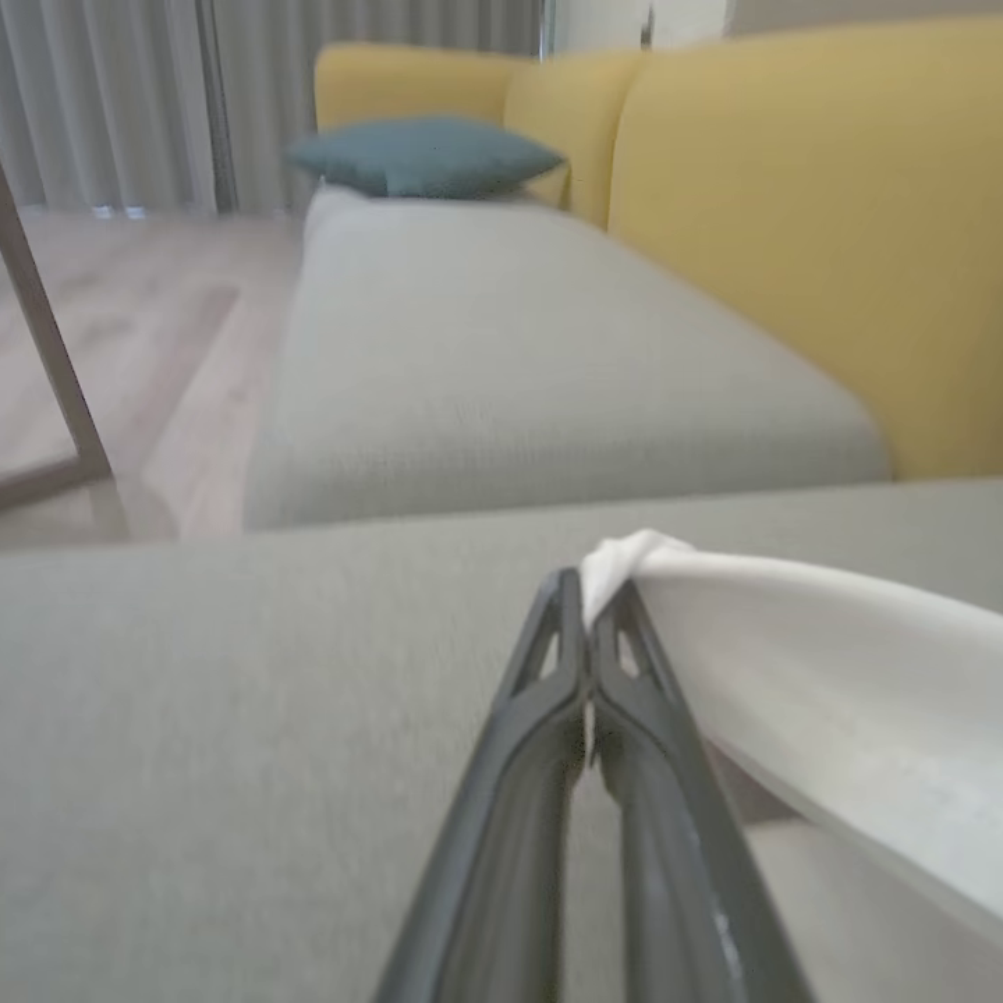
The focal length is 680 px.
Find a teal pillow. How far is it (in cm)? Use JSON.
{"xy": [401, 158], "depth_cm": 141.6}
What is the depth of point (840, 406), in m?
0.645
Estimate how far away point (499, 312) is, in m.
0.703
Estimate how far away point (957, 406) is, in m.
0.619
